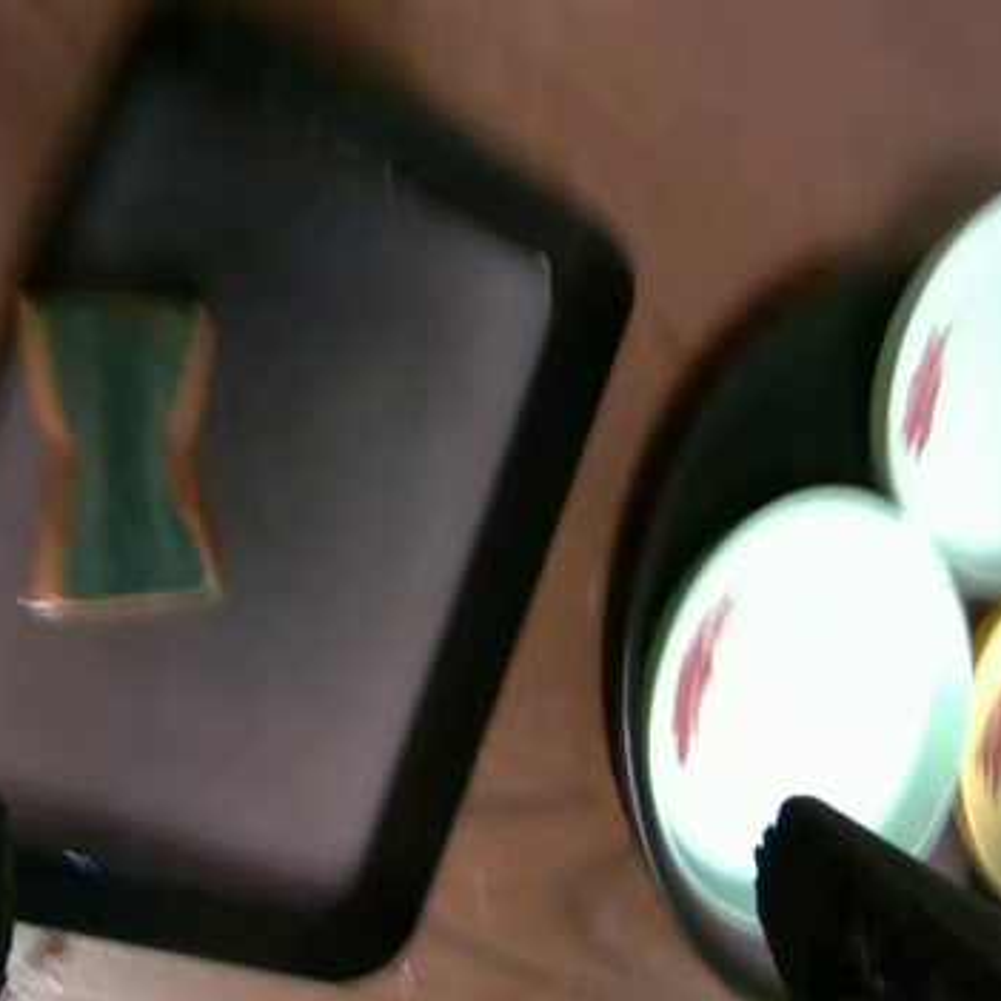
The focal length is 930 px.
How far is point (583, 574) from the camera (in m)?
0.368
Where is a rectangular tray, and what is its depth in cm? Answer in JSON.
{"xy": [221, 751], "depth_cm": 31.3}
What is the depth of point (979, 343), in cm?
42.2
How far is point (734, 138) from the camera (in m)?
0.394
